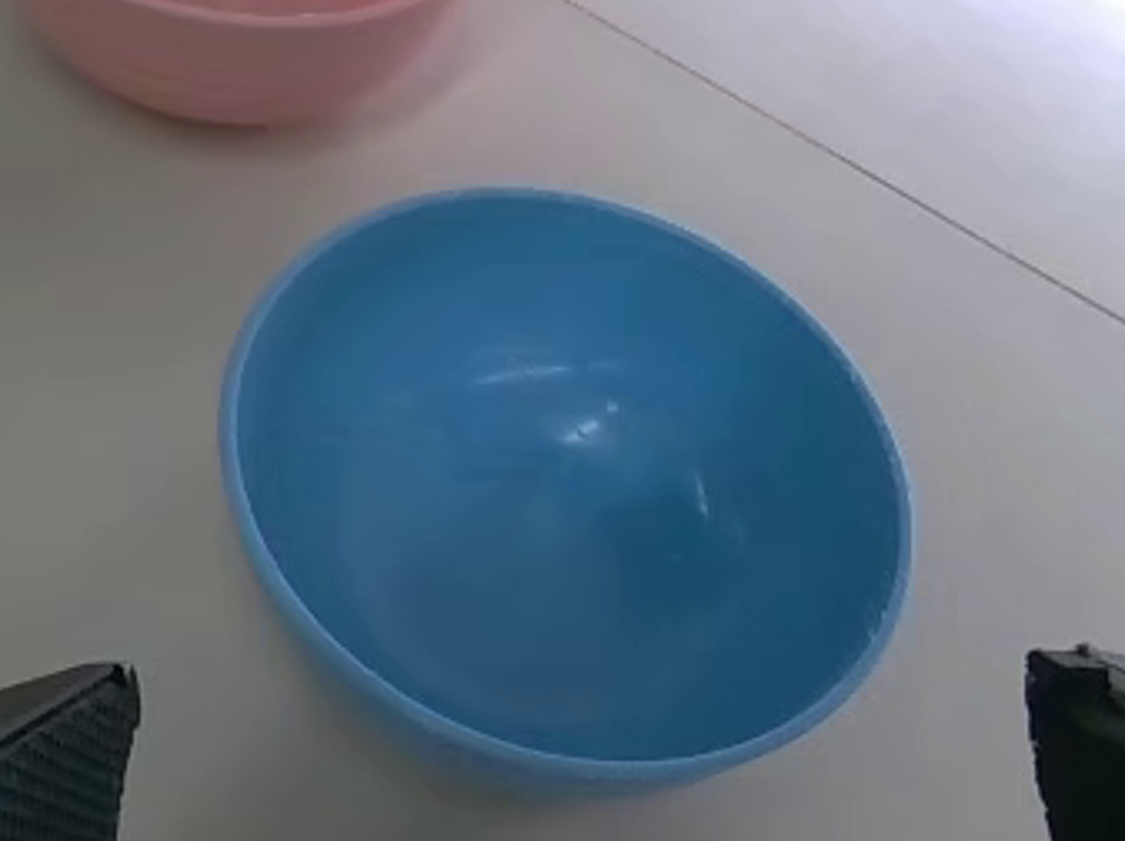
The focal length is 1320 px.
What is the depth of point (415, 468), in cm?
27.9
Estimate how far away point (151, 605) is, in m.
0.260
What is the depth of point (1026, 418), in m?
0.359
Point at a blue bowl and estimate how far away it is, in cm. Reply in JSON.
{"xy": [562, 482], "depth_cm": 29.0}
